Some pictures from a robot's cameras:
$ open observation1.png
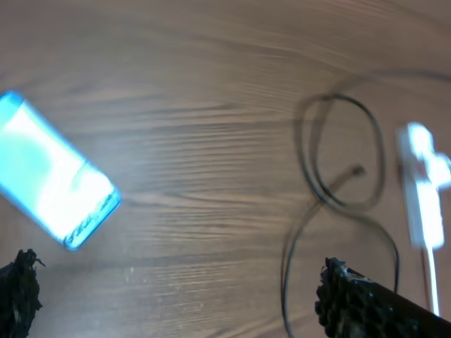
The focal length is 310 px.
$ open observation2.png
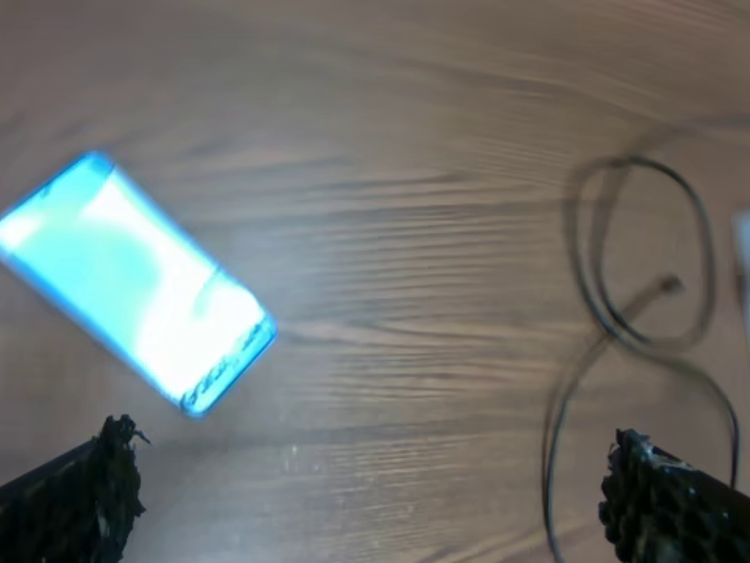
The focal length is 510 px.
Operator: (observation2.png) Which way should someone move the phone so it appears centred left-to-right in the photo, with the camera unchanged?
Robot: right
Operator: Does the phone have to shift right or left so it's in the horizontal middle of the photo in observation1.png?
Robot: right
